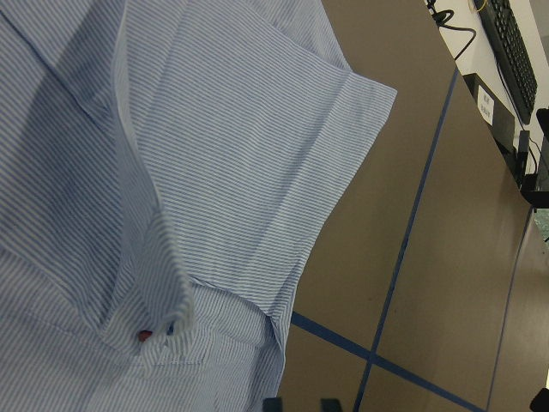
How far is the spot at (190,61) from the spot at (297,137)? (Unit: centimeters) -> 10.2 centimeters.
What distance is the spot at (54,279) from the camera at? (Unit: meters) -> 0.199 meters.
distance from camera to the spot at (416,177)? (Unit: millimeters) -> 474 millimeters.
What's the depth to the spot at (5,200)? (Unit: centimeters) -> 18.1 centimeters.
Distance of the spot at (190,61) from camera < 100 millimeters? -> No.
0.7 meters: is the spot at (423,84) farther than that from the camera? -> No.
